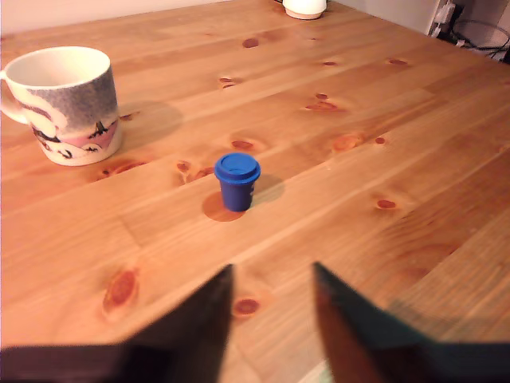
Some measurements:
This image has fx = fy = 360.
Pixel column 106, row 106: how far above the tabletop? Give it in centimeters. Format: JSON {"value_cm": 5}
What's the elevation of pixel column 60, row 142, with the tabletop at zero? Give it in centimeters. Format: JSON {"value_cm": 3}
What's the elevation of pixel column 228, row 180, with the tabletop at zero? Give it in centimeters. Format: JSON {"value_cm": 4}
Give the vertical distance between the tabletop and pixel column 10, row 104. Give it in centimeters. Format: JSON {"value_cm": 4}
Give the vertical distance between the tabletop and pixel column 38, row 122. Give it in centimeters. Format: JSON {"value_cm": 5}
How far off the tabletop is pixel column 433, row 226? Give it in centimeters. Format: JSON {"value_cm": 0}
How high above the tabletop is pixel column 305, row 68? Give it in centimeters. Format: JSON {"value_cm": 0}
